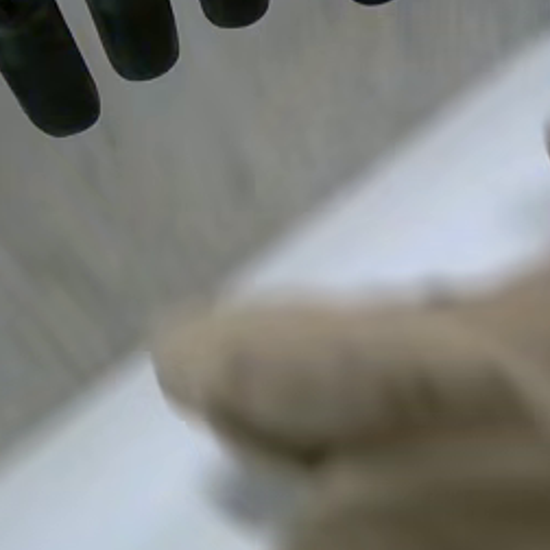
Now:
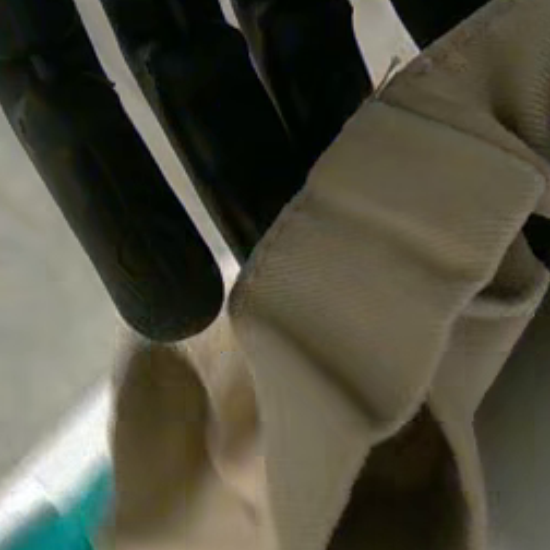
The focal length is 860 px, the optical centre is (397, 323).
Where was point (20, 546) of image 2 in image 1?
out of view
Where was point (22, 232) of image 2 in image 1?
out of view
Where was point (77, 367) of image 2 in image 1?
out of view
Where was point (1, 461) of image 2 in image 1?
out of view
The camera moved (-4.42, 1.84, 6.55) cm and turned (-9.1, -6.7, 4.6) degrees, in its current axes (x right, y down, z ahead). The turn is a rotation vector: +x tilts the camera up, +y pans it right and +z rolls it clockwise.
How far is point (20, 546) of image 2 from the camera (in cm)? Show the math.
Same point in image 1: out of view, so can't triangulate
Depth ≈ 40.3 cm
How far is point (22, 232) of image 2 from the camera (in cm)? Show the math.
Same point in image 1: out of view, so can't triangulate
Depth ≈ 60.5 cm
